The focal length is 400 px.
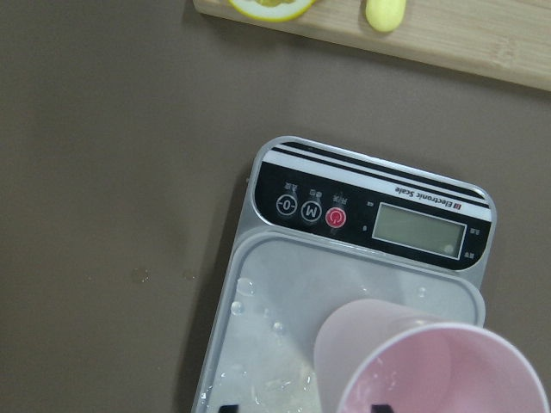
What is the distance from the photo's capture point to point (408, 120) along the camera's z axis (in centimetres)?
25.2

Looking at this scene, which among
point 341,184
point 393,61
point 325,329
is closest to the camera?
point 325,329

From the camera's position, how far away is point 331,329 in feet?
0.640

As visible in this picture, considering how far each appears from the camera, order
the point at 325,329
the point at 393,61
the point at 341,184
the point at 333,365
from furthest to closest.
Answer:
the point at 393,61
the point at 341,184
the point at 325,329
the point at 333,365

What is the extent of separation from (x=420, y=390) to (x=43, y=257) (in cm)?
22.0

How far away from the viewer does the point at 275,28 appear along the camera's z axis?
238 mm

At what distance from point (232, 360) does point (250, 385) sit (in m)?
0.016

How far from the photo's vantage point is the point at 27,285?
0.237 metres

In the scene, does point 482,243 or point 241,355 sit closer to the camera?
point 241,355

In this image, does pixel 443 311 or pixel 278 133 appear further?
pixel 278 133

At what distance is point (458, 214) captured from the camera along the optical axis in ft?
0.771

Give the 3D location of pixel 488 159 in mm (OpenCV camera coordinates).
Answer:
(137, -32, 257)

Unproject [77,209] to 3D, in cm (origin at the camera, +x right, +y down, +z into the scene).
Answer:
(-11.8, 0.0, 23.8)

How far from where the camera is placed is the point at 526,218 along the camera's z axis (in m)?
0.261

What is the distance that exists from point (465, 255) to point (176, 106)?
0.193m

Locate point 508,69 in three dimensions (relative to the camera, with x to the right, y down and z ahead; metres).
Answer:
(0.140, -0.084, 0.240)

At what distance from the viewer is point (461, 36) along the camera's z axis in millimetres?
236

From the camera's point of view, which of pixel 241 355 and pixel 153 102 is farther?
pixel 153 102

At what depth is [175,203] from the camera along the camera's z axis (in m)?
0.242

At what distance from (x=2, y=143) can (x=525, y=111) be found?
32.3 centimetres

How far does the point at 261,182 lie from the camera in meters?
0.225

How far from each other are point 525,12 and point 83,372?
1.126 ft

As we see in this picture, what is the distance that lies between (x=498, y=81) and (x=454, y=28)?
49 millimetres
